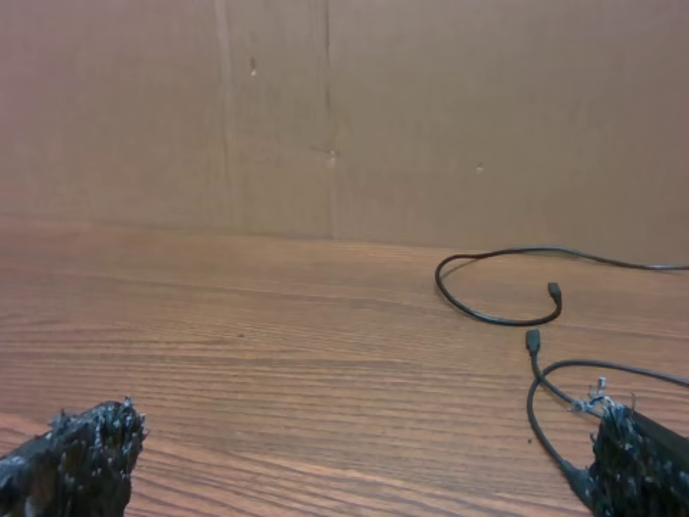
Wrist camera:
farther from camera: the point at column 63, row 194 than the point at column 678, row 46? Return a boolean.

true

Tell which is farther away: the point at column 322, row 211 or the point at column 274, row 384.

point at column 322, row 211

From where this photo was taken, how far away is the point at column 141, row 127? Use centimeters. No need to be exact.

66

What's the distance from my viewpoint to the point at column 589, row 346? Use centimeters. No need to be exact.

42

What's the depth to the point at column 533, row 95? Use centimeters. No need to be exact.

53

Measure the point at column 533, row 95 to the point at column 322, row 211, straight line. Use centimeters. No need to be exact.

30

